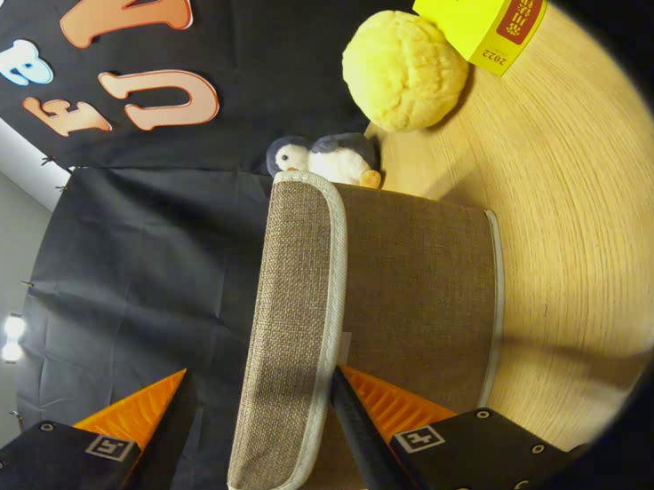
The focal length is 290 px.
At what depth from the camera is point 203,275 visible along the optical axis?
92.1cm

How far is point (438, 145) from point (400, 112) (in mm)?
95

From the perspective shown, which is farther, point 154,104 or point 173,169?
point 173,169

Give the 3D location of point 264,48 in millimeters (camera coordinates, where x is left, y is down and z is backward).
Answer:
(94, -455, -448)

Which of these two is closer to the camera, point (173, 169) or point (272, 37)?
point (272, 37)

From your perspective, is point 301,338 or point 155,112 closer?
point 301,338

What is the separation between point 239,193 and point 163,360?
74.7 centimetres

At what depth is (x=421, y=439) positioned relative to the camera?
6.9cm

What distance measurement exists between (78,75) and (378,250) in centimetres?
86.1

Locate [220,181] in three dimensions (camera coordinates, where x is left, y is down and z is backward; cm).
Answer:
(39.5, -28.3, -103.4)

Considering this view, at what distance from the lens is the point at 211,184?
3.370ft

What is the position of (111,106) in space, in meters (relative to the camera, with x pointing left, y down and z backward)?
(0.598, -0.488, -0.590)

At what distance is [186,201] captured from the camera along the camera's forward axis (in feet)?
3.318

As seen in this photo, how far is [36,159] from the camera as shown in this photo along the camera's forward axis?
3.778 feet

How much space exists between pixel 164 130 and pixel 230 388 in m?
0.983

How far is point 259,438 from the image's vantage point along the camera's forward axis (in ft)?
0.351

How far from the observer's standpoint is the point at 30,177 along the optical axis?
1405 millimetres

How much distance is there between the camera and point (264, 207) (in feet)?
3.382

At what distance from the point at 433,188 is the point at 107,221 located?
3.921 feet

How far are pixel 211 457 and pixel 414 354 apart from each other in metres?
1.018

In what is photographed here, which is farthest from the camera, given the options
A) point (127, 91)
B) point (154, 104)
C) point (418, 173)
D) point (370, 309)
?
point (154, 104)

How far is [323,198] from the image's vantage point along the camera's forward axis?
0.148m

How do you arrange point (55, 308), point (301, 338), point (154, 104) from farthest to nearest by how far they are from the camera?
point (55, 308) → point (154, 104) → point (301, 338)
